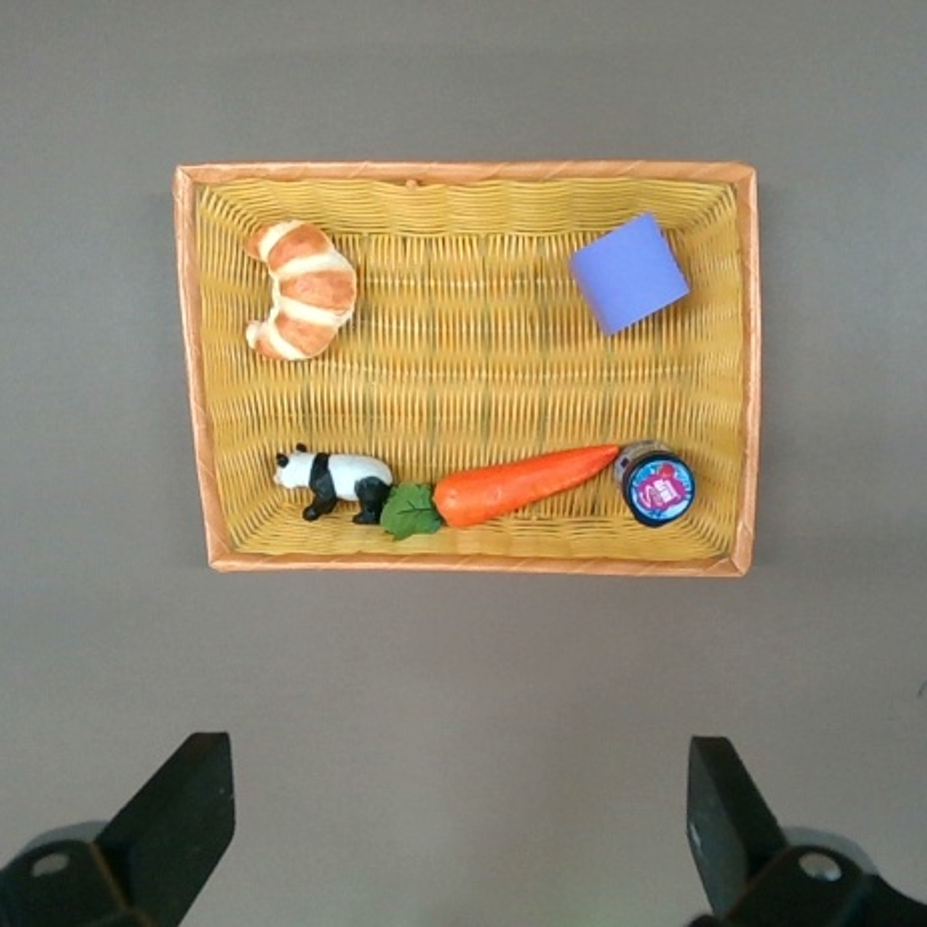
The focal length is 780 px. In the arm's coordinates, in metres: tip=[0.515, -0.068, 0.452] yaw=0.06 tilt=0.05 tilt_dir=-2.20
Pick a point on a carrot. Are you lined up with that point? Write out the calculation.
Carrot: at (477, 495)
Going straight down, the gripper lands at: (513, 500)
Offset right in the picture ≈ -0.026 m
Offset up in the picture ≈ 0.005 m
Picture right, in the arm's axes = (cos(yaw), sin(yaw)) = (cos(0.06), sin(0.06)) = (0.998, 0.060)
Picture up, in the arm's axes = (-sin(yaw), cos(yaw)) = (-0.060, 0.998)
Move = offset right × picture right + offset up × picture up = -0.026 × (0.998, 0.060) + 0.005 × (-0.060, 0.998) = (-0.026, 0.003) m
Goal = tip + move = (0.515, -0.068) + (-0.026, 0.003) = (0.489, -0.065) m
Length of the move = √((-0.026)² + 0.003²) = 0.026 m
Lined up (within 0.02 m)? 0.026 ≥ 0.02, so no
